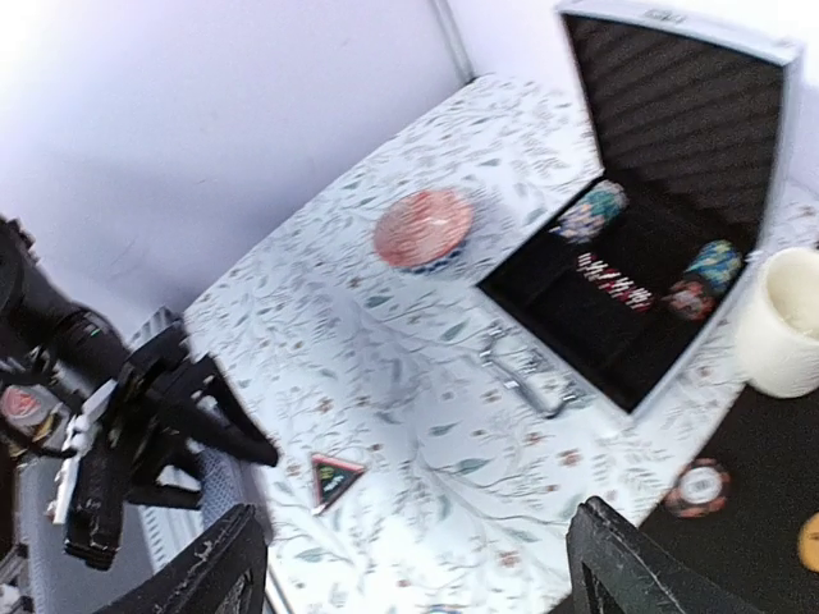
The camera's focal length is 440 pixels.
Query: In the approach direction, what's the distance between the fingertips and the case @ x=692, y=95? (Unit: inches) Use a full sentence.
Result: Measured along the approach axis, the fingertips are short of the case @ x=692, y=95 by 9.3 in.
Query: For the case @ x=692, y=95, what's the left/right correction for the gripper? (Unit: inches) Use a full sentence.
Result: To line the gripper up with the case @ x=692, y=95, it needs to move 8.4 in right.
